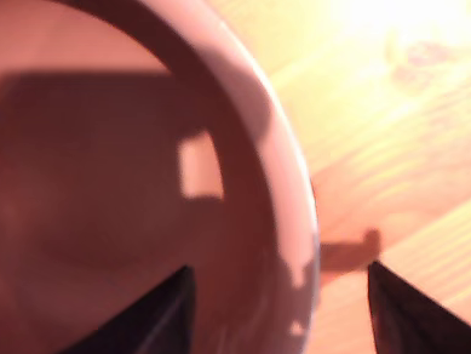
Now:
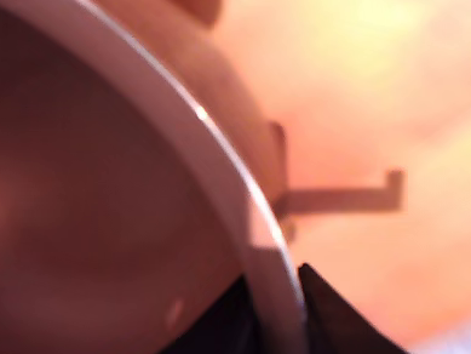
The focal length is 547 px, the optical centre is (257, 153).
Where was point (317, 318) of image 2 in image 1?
on the gripper
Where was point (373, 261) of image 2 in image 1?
hidden
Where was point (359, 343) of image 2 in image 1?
on the gripper
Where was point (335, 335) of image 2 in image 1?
on the gripper
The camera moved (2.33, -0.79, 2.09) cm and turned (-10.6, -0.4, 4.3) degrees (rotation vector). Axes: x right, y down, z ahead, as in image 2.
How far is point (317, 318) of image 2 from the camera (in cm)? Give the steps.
In image 1: it moves with the camera, so can't triangulate
Estimated depth ≈ 10.2 cm
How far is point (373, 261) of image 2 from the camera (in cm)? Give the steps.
In image 1: hidden, so can't triangulate
Estimated depth ≈ 21.6 cm
